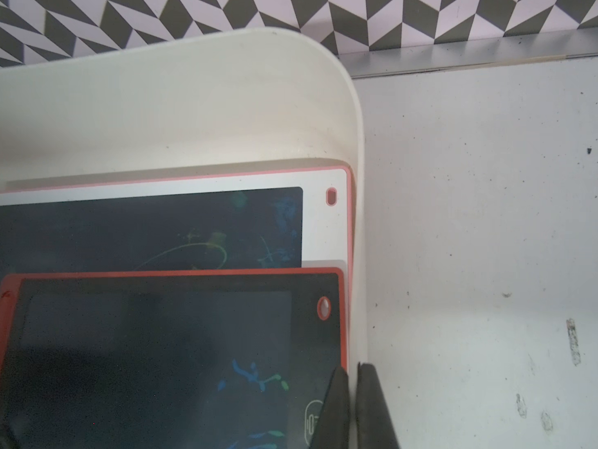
Question: In the tool frame, what's the up-or-down component of the offset to the rounded plastic storage box at (179,98) from the tool axis?
Answer: Up: 7.9 centimeters

Question: Tool tip moves 6 centimeters along its heading. Still short of the rounded plastic storage box at (179,98) afterwards? Write 1 for yes and 0 for no.
Answer: 1

Question: The rounded plastic storage box at (179,98) sits on which side of the fingers, left or right?
Answer: Left

